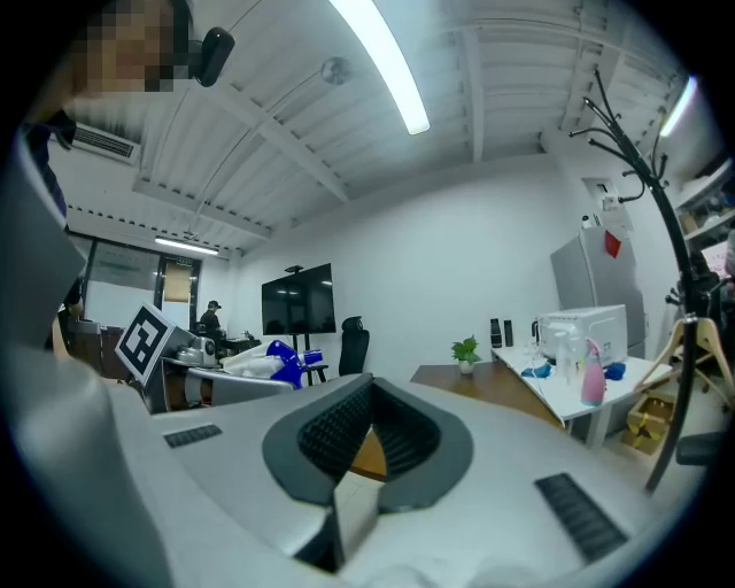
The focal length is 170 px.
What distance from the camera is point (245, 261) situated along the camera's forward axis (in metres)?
3.301

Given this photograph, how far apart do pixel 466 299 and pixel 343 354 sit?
4.317 feet

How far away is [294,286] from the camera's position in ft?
6.048

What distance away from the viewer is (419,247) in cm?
165.2

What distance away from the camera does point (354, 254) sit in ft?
6.563

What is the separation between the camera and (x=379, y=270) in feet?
6.011

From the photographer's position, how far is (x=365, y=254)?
1.928m

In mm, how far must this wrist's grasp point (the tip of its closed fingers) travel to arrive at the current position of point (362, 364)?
1532

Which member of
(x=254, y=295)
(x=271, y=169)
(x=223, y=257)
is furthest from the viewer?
(x=223, y=257)

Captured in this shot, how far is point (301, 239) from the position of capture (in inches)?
97.51

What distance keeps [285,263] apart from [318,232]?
783mm

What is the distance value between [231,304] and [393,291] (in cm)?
360.0

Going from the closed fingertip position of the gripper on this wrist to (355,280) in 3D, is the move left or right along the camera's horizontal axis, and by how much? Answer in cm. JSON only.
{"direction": "left", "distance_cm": 15.1}

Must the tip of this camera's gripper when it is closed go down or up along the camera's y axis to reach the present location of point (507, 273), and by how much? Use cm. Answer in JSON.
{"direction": "up", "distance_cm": 21.2}

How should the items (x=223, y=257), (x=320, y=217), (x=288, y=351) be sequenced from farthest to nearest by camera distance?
1. (x=223, y=257)
2. (x=320, y=217)
3. (x=288, y=351)

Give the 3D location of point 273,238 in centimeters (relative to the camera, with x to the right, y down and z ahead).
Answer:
(-173.9, -98.7, 285.3)

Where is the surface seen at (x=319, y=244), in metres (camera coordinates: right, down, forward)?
(-0.679, -0.664, 2.281)

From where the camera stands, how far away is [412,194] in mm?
1741

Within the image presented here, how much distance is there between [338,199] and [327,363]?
2.193m

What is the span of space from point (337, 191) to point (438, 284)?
159.8 centimetres

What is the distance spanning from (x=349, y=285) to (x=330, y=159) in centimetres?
144.8

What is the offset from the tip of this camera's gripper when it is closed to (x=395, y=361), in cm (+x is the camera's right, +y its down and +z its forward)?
(26.8, 63.2, 153.9)

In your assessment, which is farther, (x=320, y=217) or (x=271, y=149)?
(x=320, y=217)

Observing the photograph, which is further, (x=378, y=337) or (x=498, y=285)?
(x=378, y=337)

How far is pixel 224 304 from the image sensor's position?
3266 millimetres

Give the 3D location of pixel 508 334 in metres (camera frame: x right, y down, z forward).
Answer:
(1.112, 0.340, 1.151)
